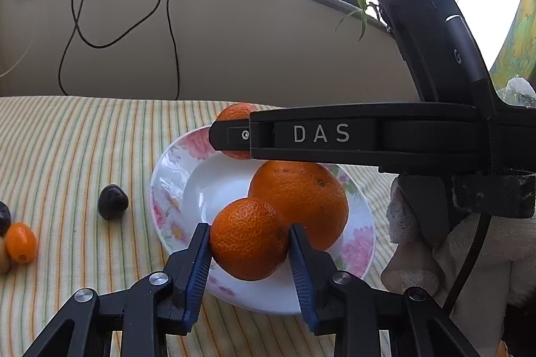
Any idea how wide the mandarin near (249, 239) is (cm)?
3.4 cm
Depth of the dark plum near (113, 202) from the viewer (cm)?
15.8 cm
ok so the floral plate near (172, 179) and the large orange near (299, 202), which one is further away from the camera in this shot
The floral plate
